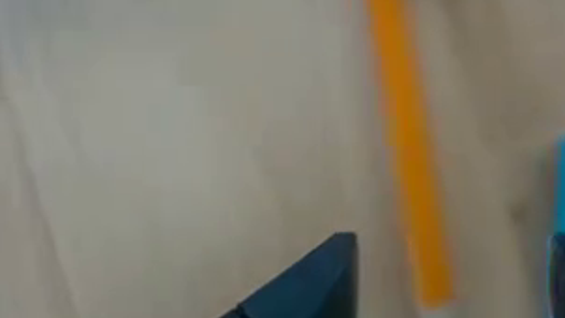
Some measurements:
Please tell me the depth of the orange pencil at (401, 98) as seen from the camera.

Maybe 13.0 centimetres.

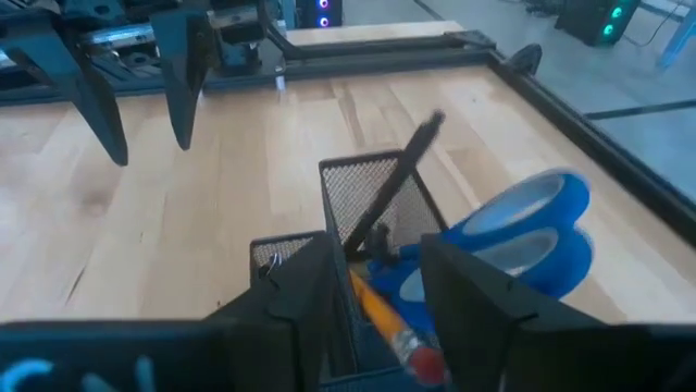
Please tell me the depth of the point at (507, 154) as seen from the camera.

Maybe 38.1 centimetres.

